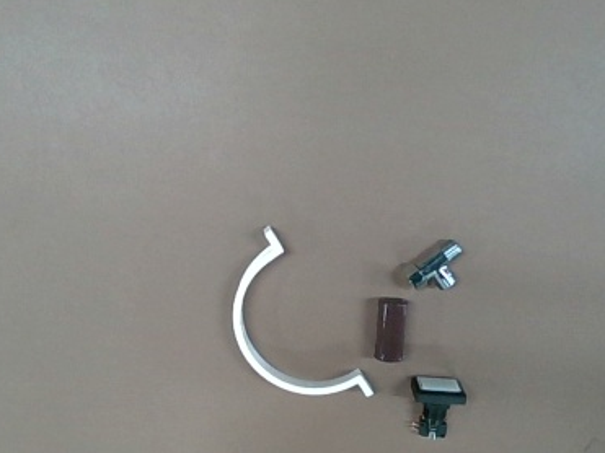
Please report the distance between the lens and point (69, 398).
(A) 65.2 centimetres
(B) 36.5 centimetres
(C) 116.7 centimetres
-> A
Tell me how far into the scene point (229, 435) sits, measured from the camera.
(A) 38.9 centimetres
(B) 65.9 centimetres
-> B
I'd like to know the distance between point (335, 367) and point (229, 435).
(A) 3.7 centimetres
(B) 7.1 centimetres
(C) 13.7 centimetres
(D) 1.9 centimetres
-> C
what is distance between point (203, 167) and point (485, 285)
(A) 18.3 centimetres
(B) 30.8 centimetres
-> B
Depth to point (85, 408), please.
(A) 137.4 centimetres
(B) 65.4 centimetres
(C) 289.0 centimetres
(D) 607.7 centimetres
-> B
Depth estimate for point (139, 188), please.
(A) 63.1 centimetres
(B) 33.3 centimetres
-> A
